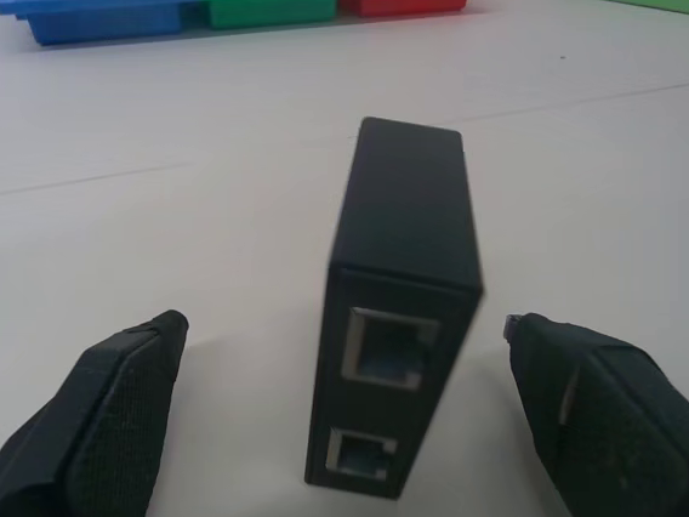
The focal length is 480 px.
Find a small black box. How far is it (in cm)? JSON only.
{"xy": [400, 312], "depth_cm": 6.5}
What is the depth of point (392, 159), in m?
0.089
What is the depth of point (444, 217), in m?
0.073
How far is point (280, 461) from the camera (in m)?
0.097
